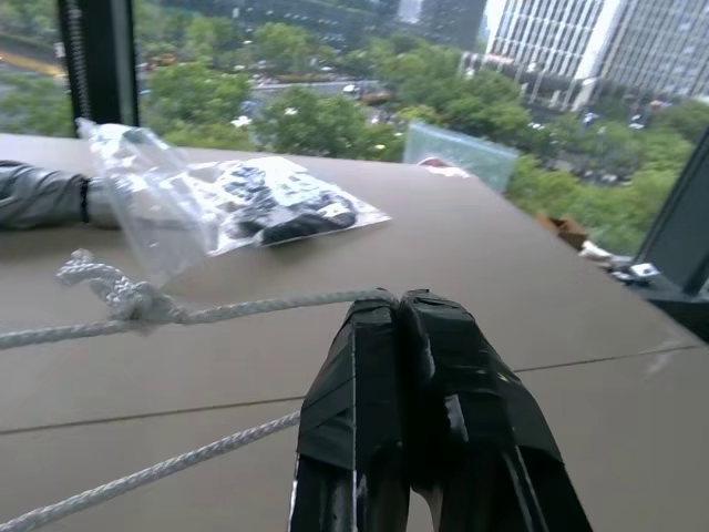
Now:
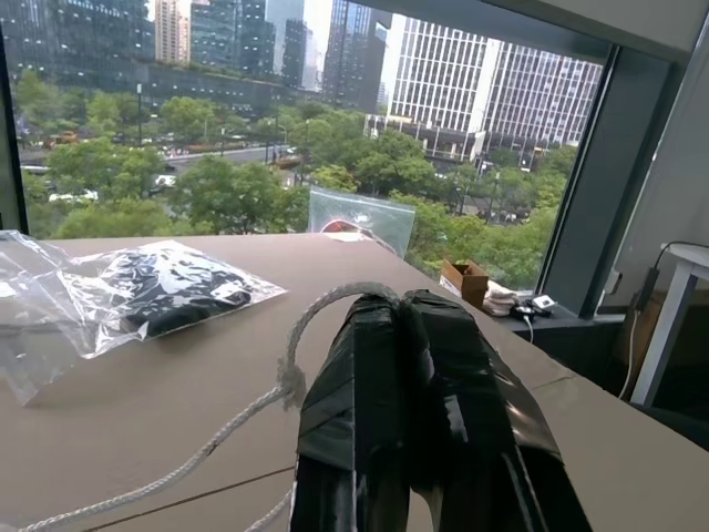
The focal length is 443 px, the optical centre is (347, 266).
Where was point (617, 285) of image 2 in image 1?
out of view
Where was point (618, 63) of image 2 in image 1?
out of view
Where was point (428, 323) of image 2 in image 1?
on the gripper
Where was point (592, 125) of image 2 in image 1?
out of view
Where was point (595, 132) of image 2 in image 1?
out of view
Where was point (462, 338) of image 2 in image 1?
on the gripper
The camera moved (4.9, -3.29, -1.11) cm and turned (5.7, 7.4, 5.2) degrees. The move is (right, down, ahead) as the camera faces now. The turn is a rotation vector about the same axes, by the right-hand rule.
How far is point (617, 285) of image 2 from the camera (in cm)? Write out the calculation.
In image 1: out of view, so can't triangulate
Depth by eye ~ 123.8 cm
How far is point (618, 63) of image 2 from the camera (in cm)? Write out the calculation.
In image 1: out of view, so can't triangulate
Depth by eye ~ 112.6 cm
